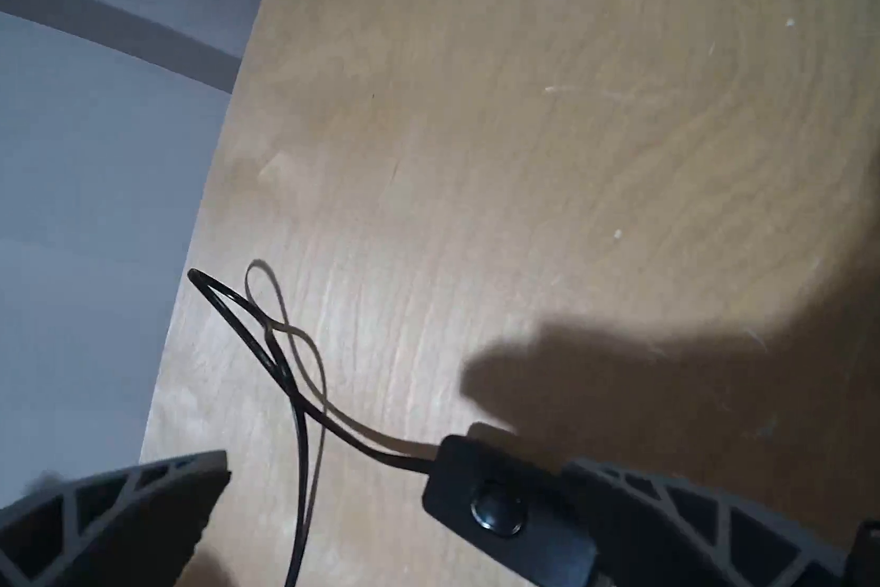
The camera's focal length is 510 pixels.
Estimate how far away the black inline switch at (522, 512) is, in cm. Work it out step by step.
Real span: about 2.7 cm
Edge pixels: (494, 558), (547, 472)
Apparent span = sqrt((547 - 494)^2 + (558 - 472)^2) = 101 px
Depth = focal length * real span / apparent span = 510 * 2.7 / 101 = 13.6 cm
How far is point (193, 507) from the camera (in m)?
0.09
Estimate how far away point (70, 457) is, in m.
1.45
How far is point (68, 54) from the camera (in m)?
1.14
